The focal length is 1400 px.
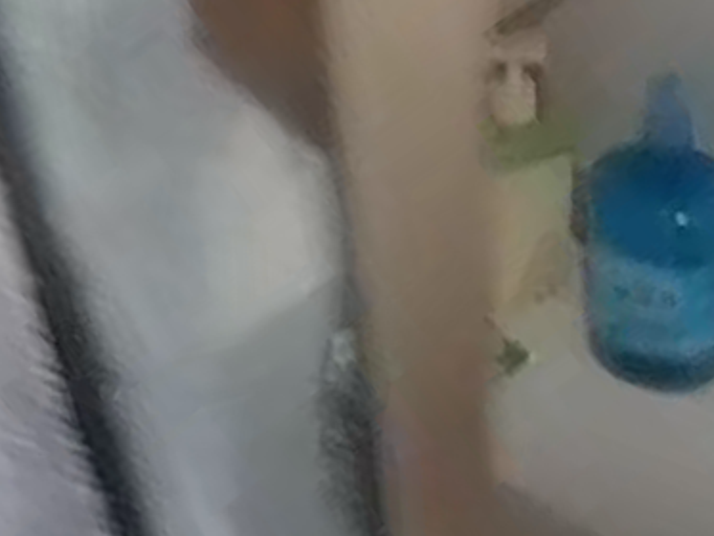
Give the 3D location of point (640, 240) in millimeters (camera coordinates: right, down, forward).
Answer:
(203, -20, 985)

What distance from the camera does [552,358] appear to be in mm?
1075

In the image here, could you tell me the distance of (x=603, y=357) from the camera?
107.1cm

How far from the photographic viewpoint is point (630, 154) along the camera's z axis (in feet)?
3.24

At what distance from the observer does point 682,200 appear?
3.188ft

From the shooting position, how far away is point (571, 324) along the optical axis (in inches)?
42.36

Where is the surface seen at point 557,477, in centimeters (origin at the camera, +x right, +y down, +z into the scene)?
(15.6, 16.2, 106.4)

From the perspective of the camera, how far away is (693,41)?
996 millimetres

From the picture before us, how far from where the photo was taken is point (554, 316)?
110.8 cm

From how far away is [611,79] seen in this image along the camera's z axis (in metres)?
1.04

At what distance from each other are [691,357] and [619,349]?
0.07 m

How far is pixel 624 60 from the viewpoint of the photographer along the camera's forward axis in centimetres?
102.8

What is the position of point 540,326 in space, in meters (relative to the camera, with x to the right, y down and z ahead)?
(0.148, 0.047, 1.108)
